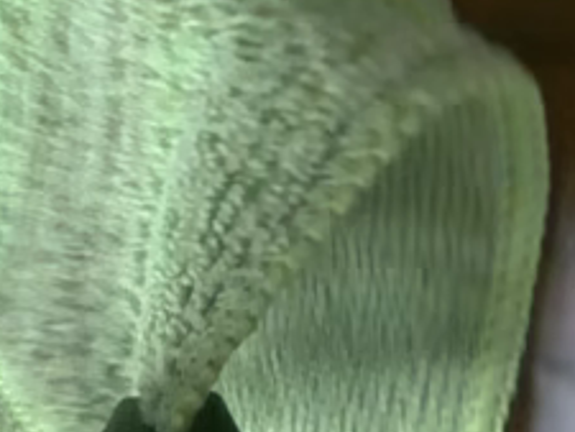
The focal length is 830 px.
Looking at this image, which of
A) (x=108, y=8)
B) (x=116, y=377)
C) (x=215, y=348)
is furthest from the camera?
(x=116, y=377)

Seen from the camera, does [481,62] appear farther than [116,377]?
No

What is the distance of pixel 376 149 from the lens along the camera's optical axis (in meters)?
0.093

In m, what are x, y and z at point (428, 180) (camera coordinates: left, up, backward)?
(-0.017, 0.005, -0.110)

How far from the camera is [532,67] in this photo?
10.5 centimetres

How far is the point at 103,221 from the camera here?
12.7 cm

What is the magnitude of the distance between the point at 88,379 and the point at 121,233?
29 mm

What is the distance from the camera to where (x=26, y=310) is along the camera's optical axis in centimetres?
13.9

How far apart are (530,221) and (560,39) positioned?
0.074 feet

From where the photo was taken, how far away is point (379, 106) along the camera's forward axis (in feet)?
0.304

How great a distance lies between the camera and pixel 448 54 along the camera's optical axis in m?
0.098

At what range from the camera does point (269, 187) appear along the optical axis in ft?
0.310

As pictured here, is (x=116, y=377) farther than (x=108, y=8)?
Yes

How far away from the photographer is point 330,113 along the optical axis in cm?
9.4

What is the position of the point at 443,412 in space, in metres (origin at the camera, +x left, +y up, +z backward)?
(-0.021, -0.027, -0.122)

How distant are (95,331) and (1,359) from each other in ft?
0.074

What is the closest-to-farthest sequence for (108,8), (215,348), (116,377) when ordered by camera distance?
(215,348) < (108,8) < (116,377)

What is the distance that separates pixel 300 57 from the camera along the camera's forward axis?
3.78 inches

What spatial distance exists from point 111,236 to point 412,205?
46mm

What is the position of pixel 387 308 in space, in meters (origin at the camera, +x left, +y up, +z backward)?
(-0.013, -0.012, -0.118)

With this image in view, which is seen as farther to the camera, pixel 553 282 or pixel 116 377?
pixel 116 377
